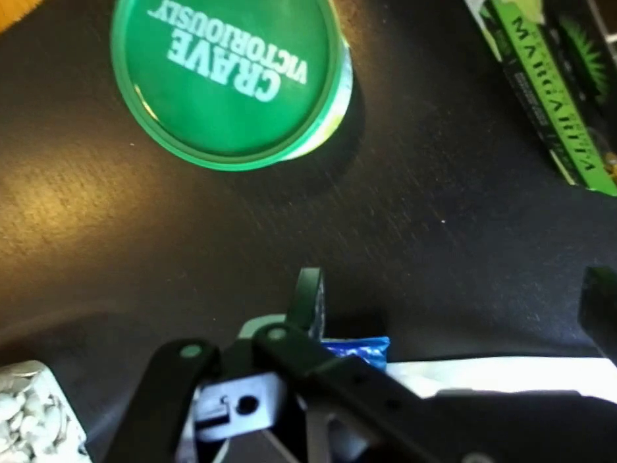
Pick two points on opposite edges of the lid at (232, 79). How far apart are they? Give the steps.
True size ≈ 8.3 cm
Edges: (117, 79), (338, 79)
Size in the image = 338 − 117 = 221 px
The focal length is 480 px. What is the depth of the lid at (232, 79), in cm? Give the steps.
Depth = focal length × true size / size in the image = 480 × 8.3 / 221 = 18.0 cm
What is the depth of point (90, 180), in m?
0.254
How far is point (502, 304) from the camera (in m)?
0.252
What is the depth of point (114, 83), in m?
0.245
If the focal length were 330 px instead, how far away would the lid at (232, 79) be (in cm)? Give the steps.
Depth = focal length × true size / size in the image = 330 × 8.3 / 221 = 12.4 cm
